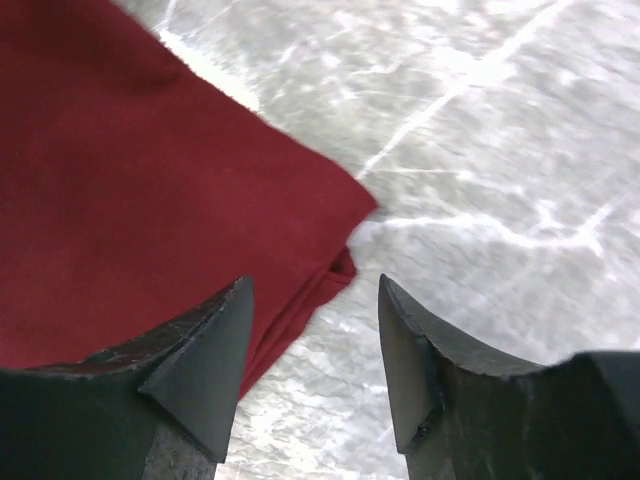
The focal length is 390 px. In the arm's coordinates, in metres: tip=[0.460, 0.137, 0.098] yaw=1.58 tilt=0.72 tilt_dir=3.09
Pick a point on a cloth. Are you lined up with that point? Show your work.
Cloth: at (150, 192)
Spot straight below the gripper: (312, 251)
Offset right in the picture ≈ -0.088 m
Offset up in the picture ≈ 0.033 m
Picture right, in the arm's axes = (cos(yaw), sin(yaw)) = (cos(1.58), sin(1.58)) = (-0.009, 1.000)
Picture up, in the arm's axes = (-sin(yaw), cos(yaw)) = (-1.000, -0.009)
Move = offset right × picture right + offset up × picture up = -0.088 × (-0.009, 1.000) + 0.033 × (-1.000, -0.009) = (-0.032, -0.088) m
Goal = tip + move = (0.460, 0.137) + (-0.032, -0.088) = (0.428, 0.049) m
Length of the move = √((-0.032)² + (-0.088)²) = 0.094 m
Lined up (within 0.02 m)? 0.094 ≥ 0.02, so no
